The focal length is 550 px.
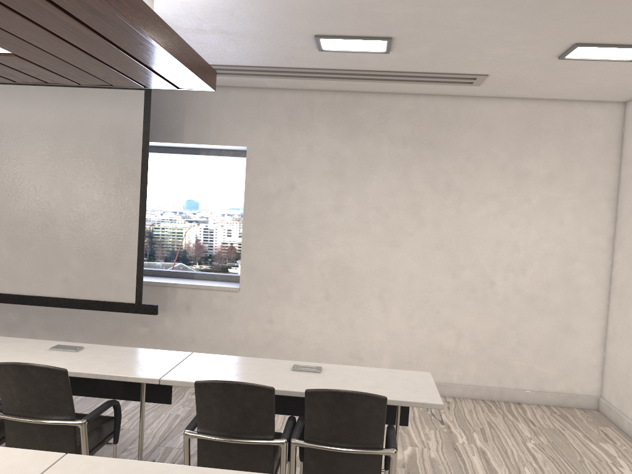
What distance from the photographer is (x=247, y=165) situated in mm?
5481

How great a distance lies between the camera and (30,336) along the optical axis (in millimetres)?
5763

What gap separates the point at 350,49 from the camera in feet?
13.0

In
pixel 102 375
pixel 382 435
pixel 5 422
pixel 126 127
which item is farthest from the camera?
pixel 126 127

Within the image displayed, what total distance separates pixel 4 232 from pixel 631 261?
5.68m

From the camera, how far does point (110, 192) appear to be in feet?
16.3

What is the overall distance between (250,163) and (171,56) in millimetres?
2751

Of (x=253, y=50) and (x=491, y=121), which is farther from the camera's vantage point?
(x=491, y=121)

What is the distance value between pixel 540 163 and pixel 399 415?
125 inches

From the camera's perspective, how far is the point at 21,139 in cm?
502

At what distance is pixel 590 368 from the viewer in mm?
5262

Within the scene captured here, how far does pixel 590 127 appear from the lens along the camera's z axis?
5.17m

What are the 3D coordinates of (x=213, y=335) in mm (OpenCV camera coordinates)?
(-1049, 1002, 5585)

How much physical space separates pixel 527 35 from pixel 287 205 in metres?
2.74

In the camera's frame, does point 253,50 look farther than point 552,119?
No

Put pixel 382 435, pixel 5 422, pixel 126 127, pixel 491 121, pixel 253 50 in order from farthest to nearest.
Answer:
pixel 491 121 > pixel 126 127 > pixel 253 50 > pixel 5 422 > pixel 382 435

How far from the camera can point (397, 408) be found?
3.12 metres

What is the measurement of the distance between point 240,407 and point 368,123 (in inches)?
138

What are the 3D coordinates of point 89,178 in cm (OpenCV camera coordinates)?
(-206, -54, 497)

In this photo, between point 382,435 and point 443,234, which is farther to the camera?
point 443,234

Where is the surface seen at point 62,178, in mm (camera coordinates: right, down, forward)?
(-2319, -540, 4997)

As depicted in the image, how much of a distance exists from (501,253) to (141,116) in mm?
3599

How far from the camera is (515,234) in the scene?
17.3 ft
